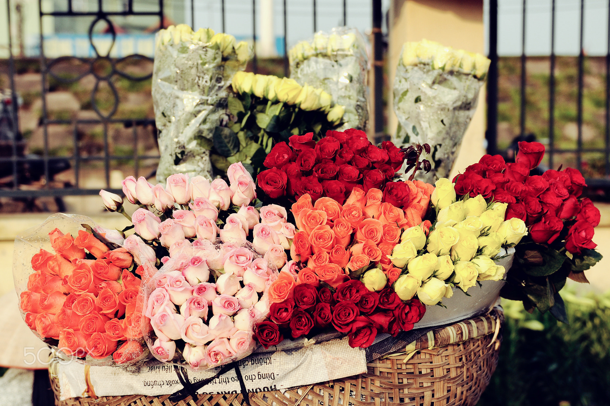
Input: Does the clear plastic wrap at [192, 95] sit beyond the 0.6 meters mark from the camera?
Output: yes
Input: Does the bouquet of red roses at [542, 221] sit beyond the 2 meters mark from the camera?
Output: no
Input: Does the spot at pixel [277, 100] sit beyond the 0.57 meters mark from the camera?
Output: yes
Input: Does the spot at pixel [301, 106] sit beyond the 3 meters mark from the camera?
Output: no
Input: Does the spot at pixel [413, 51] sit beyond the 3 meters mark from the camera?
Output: no
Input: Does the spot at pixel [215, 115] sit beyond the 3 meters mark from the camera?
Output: no
